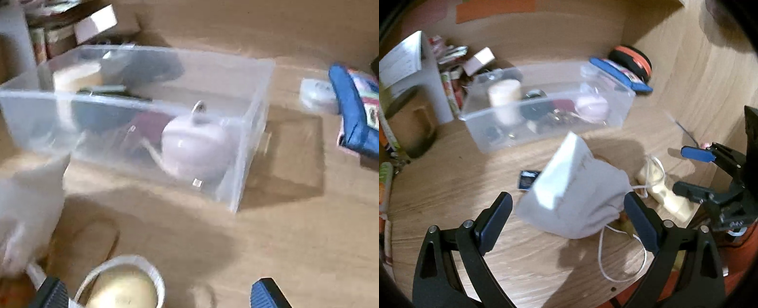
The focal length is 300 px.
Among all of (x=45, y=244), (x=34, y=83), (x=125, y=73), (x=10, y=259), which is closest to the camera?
(x=10, y=259)

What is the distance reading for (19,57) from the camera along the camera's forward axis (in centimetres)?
39.2

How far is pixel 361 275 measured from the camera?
180mm

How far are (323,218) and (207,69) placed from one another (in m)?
0.206

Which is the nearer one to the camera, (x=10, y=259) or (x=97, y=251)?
(x=10, y=259)

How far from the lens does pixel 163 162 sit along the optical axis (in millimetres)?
239

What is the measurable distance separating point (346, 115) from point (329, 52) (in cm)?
16.4

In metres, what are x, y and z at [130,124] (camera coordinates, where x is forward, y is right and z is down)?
(0.227, -0.044, -0.022)

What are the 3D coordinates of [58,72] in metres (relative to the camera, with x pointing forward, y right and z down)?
(0.307, -0.141, -0.096)

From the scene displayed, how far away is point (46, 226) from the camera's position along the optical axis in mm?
165

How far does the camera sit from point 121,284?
143 millimetres

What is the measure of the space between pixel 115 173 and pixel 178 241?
0.311 feet

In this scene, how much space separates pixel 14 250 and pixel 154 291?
8.1 cm

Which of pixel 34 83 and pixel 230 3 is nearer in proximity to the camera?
pixel 34 83

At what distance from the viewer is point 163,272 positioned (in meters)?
0.182

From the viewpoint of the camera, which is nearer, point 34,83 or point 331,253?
point 331,253

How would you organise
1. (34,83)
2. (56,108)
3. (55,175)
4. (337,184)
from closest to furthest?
(55,175), (56,108), (337,184), (34,83)

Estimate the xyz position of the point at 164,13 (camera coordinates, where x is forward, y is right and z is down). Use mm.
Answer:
(438, -33, -222)

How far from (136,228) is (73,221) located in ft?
0.164

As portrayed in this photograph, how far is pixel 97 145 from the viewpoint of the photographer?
25.4 centimetres

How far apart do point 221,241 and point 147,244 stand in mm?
52

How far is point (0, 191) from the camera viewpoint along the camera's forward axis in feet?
0.508

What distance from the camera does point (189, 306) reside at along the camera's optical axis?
16.2cm
